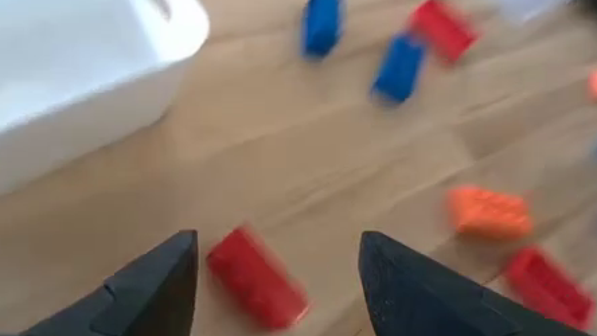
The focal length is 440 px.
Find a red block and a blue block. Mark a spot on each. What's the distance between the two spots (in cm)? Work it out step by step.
Red block: pixel (248, 269), depth ~ 25.5 cm
Blue block: pixel (394, 85), depth ~ 37.6 cm
Gap across the image ~ 18.5 cm
Depth gap = 37.6 - 25.5 = 12.1 cm
Distance = sqrt(gap across the image**2 + depth gap**2) = sqrt(18.5**2 + 12.1**2) = 22.1 cm
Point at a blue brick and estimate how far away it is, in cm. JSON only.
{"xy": [322, 14], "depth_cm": 36.3}
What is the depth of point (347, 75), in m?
0.386
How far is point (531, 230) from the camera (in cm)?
38.0
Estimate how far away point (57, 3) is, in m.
0.316
